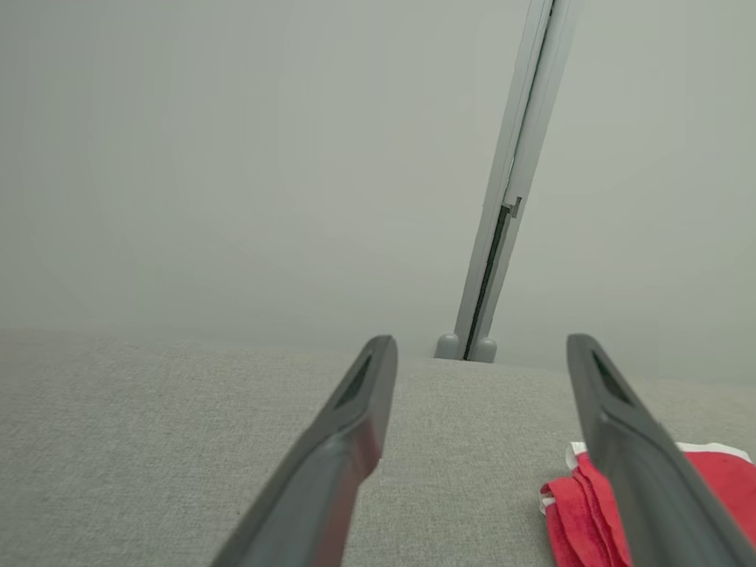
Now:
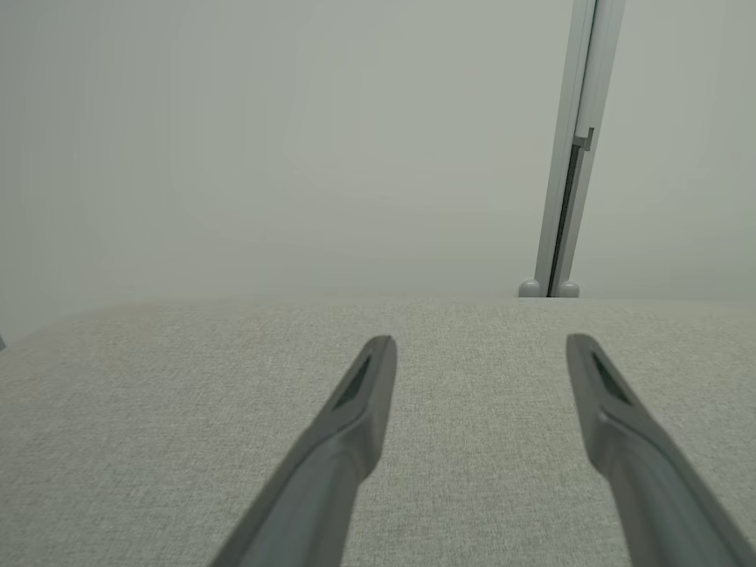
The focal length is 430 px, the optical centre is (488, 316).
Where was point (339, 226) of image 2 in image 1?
[251, 261]
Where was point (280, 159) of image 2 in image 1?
[193, 184]
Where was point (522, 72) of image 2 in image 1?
[457, 137]
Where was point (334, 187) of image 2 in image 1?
[250, 220]
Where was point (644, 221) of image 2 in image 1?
[562, 289]
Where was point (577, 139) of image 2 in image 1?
[505, 205]
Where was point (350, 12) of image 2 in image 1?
[290, 53]
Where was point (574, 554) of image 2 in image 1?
out of view
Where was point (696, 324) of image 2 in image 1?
hidden
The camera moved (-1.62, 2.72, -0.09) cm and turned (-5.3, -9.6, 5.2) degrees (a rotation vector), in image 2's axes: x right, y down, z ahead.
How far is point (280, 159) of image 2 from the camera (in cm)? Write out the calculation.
Match in image 1: (193, 184)
Lens distortion: small
Without the rotation = (193, 184) rotated by (5.3, 9.6, -5.2) degrees = (271, 177)
Parallax in y = 177 − 159 = 18 px
Pixels from centre = 177 − 316 = -139 px
Depth = (focal length × move down − pixels from centre × move ahead) / parallax = (430 × 2.72 − (-139) × (-0.09)) / 18 = (1169.6 − 12.51) / 18 = 1157.09 / 18 = 64.3 cm
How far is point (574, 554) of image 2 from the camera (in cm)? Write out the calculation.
Match in image 1: out of view, so can't triangulate
Depth ≈ 19.5 cm
